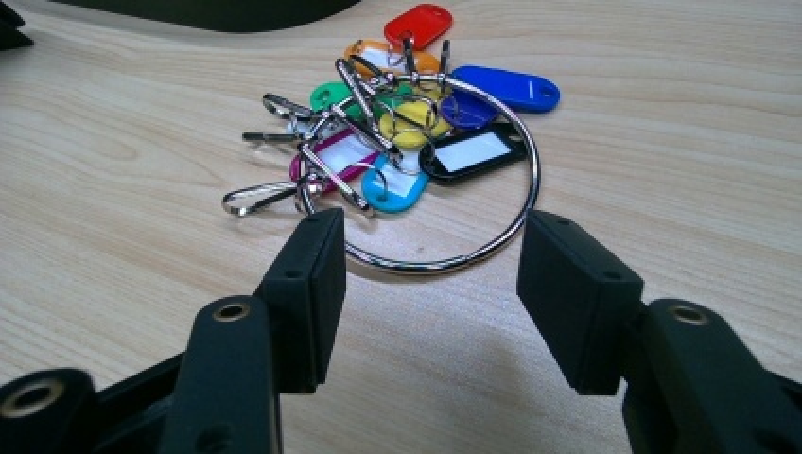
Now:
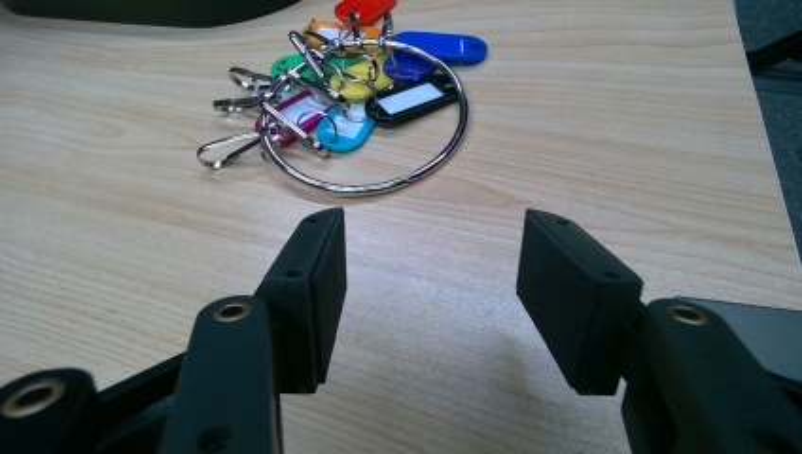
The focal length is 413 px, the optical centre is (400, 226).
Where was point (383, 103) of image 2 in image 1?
[440, 154]
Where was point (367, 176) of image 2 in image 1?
[419, 249]
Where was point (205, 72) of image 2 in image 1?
[233, 89]
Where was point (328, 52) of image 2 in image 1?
[379, 86]
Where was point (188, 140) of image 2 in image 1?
[211, 175]
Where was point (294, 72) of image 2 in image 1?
[338, 109]
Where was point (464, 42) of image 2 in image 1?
[533, 85]
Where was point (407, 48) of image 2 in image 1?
[470, 89]
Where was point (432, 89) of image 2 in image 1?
[496, 142]
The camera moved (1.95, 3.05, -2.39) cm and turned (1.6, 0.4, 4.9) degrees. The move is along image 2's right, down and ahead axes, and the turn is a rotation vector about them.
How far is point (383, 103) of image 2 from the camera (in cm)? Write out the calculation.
Match in image 1: (440, 154)
Lens distortion: small
Without the rotation = (440, 154) rotated by (-1.6, -0.4, -4.9) degrees = (431, 163)
Parallax in y = 163 − 103 = 60 px
Pixels from centre = 163 − 226 = -63 px
Depth = (focal length × move down − pixels from centre × move ahead) ÷ parallax = (413 × 3.05 − (-63) × (-2.39)) ÷ 60 = (1259.65 − 150.57) ÷ 60 = 1109.08 ÷ 60 = 18.5 cm
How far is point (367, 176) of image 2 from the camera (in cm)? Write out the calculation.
Match in image 1: (419, 249)
Lens distortion: small
Without the rotation = (419, 249) rotated by (-1.6, -0.4, -4.9) degrees = (419, 259)
Parallax in y = 259 − 176 = 83 px
Pixels from centre = 259 − 226 = 33 px
Depth = (focal length × move down − pixels from centre × move ahead) ÷ parallax = (413 × 3.05 − 33 × (-2.39)) ÷ 83 = (1259.65 − (-78.87)) ÷ 83 = 1338.52 ÷ 83 = 16.1 cm
